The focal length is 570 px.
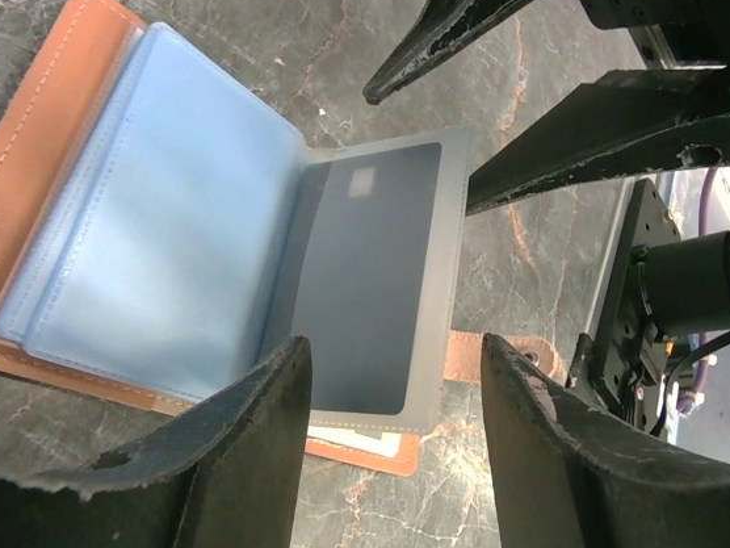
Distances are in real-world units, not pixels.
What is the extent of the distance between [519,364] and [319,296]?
0.073 meters

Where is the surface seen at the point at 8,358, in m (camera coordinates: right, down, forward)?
(-0.083, 0.020, 0.137)

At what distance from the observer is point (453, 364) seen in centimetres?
23.7

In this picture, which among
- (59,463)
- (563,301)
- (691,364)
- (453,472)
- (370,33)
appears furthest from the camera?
(691,364)

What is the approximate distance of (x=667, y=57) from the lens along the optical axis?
18.4 cm

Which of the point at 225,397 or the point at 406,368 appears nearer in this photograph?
the point at 225,397

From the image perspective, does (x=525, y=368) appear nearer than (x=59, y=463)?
Yes

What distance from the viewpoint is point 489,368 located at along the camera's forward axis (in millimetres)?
128

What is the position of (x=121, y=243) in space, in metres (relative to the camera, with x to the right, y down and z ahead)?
(-0.061, -0.008, 0.147)

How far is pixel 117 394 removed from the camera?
152 mm

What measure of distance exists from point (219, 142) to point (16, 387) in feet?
0.273

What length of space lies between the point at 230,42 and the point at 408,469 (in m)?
0.167

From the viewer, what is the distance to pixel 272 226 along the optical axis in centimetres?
18.2

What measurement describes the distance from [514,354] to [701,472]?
65 mm

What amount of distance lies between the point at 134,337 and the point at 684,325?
0.331 metres

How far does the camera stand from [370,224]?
17.3cm

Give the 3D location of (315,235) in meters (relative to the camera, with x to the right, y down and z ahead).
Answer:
(-0.015, -0.012, 0.183)

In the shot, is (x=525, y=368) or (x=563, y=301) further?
(x=563, y=301)

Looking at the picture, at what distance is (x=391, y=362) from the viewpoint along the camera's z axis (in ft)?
0.484

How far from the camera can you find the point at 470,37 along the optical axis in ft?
0.503

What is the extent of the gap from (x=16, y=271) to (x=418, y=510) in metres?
0.158

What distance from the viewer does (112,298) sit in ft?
0.474

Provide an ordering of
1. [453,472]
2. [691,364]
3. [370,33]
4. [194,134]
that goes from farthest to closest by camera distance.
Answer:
[691,364] → [370,33] → [453,472] → [194,134]
